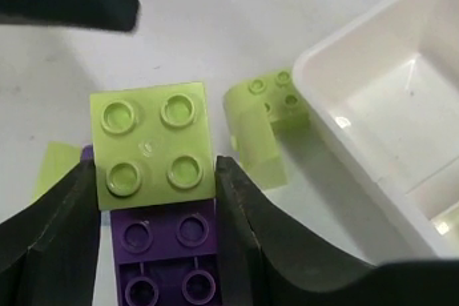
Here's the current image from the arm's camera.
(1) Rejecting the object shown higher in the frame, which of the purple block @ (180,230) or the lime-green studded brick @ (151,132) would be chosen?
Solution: the purple block
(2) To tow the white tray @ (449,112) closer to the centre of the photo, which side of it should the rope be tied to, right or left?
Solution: left
